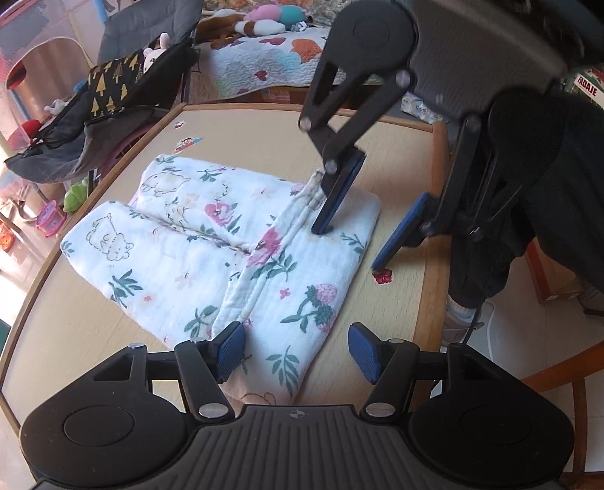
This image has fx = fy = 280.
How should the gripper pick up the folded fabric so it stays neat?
Pinch several layers together and lift slowly.

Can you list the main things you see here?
I see a folded floral cloth, a wood-edged table, two black grippers, stuffed toys, a quilt and a dark fabric seat.

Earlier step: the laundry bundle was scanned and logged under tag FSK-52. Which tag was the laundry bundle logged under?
FSK-52

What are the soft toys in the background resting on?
They are lying on a patterned quilt.

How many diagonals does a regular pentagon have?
Five

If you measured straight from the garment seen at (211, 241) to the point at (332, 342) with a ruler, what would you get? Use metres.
About 0.100 m

